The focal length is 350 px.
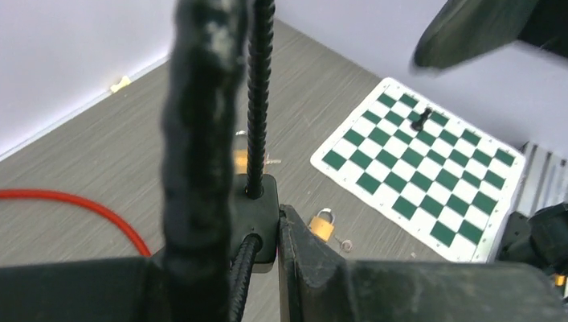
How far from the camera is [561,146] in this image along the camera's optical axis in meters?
0.747

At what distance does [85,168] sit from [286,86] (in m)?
0.424

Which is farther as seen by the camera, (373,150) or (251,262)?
(373,150)

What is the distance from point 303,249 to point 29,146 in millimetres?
640

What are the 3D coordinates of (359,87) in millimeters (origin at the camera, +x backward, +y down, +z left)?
(-791, -165, -168)

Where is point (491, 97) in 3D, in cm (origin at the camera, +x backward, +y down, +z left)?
(-76.3, -13.6, -44.2)

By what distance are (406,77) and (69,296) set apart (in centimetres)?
88.6

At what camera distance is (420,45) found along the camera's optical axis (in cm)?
11.7

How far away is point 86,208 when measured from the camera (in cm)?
51.4

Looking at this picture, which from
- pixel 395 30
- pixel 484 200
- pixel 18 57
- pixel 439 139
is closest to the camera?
pixel 18 57

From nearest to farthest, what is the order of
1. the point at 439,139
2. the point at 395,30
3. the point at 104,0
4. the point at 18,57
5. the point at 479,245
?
the point at 18,57 → the point at 104,0 → the point at 479,245 → the point at 439,139 → the point at 395,30

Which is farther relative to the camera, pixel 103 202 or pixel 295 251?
pixel 103 202

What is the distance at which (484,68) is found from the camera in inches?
29.01

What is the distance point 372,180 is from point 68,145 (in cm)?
53.7

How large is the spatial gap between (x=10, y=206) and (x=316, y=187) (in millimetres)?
484

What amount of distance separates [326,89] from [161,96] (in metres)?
0.349

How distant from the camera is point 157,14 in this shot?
2.229 ft

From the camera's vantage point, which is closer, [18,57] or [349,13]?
[18,57]

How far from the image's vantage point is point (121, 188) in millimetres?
545

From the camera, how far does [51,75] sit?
1.819 ft

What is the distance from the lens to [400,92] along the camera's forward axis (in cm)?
80.5

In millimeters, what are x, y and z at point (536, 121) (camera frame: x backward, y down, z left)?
(-745, -81, -523)

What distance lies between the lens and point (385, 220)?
598 mm
